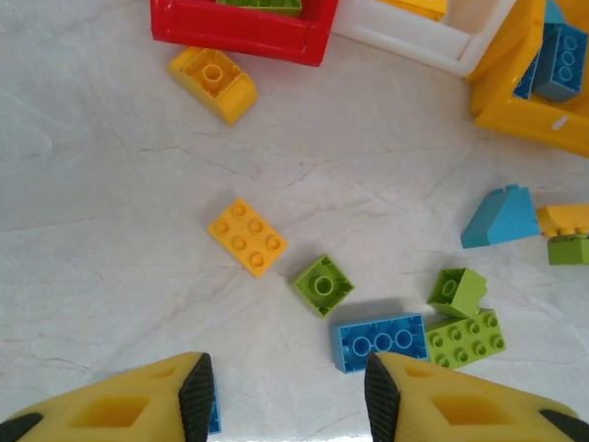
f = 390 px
I need to move sideways to line up with the yellow slope, and the move is 5.1 cm left.
Seen from the camera, the yellow brick near 247,235 lies at a depth of 26.1 cm.
Distance from the claw tips to the small green square is estimated at 17.8 cm.
The TCP, moving up or down in the tool frame to center on the yellow slope, needs to go 4.6 cm up.
For alignment with the yellow brick near 247,235, the direction of travel is left.
To be in line with the blue brick near 379,342, the fingertips should slide 6.5 cm right.
Counting only the direction the gripper points, the blue brick near 379,342 is ahead of the jaw tips by 14.2 cm.
